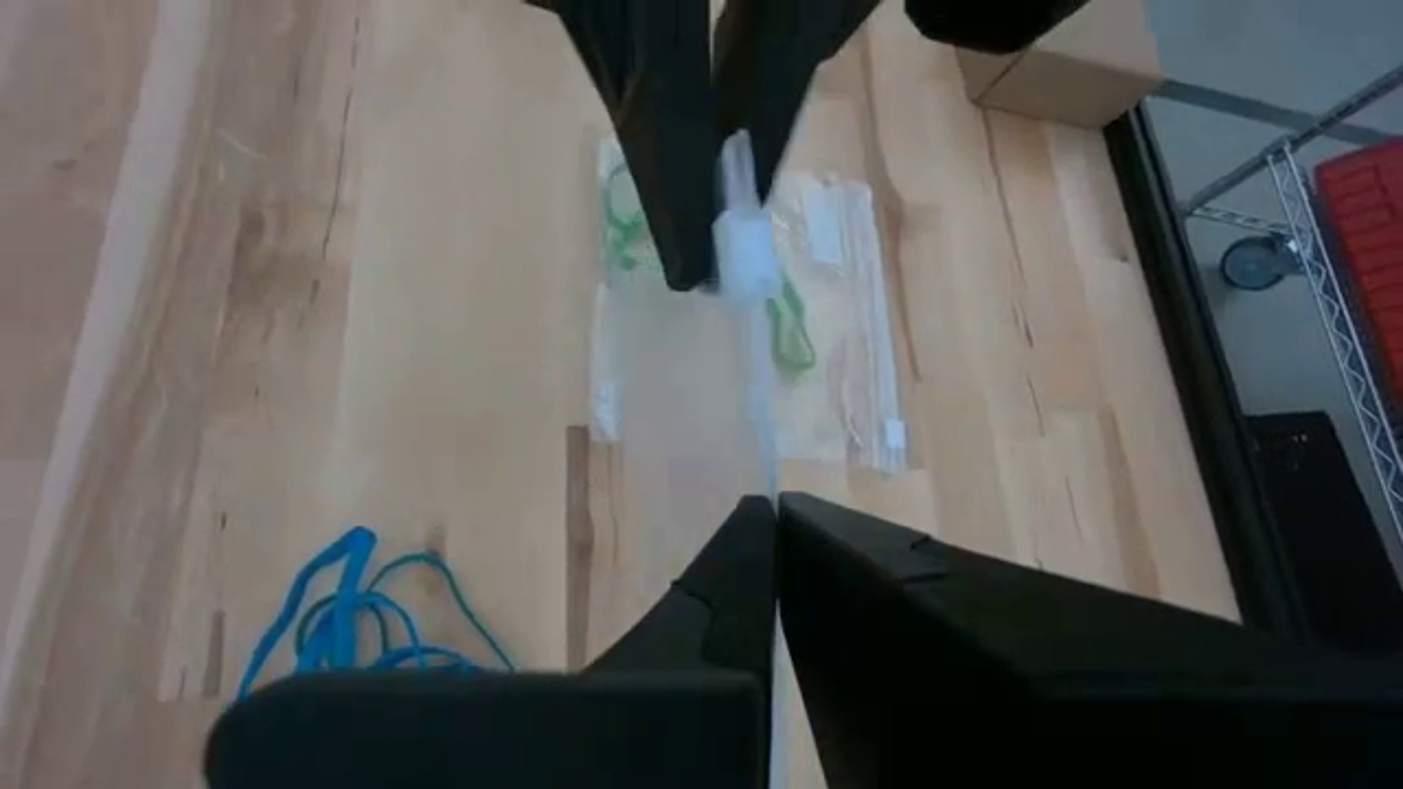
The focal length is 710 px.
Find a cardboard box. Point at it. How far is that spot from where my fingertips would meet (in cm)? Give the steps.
Where the fingertips would meet: at (774, 520), depth ≈ 10.9 cm
Cardboard box: at (1079, 77), depth ≈ 43.0 cm
Ahead = object depth − fingertip depth = 43.0 − 10.9 = 32.1 cm
Right of the fingertips ≈ 21.8 cm
Down from the fingertips ≈ -21.5 cm
Distance = √(ahead² + right² + down²) = √(32.1² + 21.8² + (-21.5)²) = 44.4 cm
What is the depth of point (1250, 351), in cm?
152.4
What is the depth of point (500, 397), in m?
0.30
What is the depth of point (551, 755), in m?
0.04
